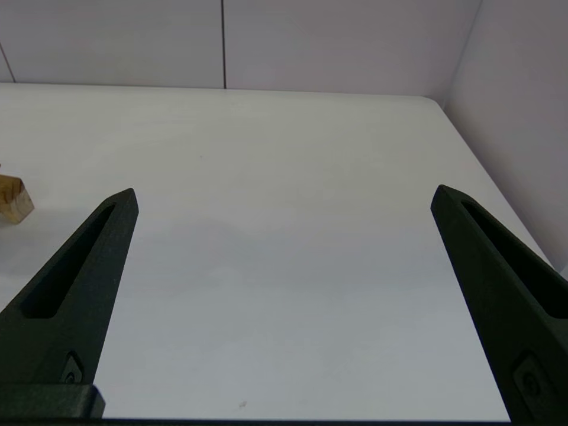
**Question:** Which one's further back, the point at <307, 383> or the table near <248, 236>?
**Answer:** The table near <248, 236>

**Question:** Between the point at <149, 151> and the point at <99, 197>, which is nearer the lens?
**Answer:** The point at <99, 197>

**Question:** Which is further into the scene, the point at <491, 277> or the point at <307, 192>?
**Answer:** The point at <307, 192>

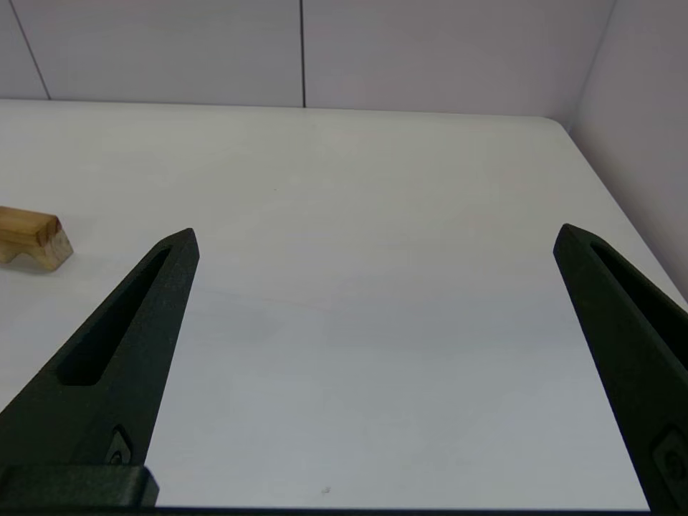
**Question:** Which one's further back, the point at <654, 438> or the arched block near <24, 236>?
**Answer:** The arched block near <24, 236>

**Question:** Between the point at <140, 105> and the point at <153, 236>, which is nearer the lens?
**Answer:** The point at <153, 236>

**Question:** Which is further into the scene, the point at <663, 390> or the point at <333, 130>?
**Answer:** The point at <333, 130>

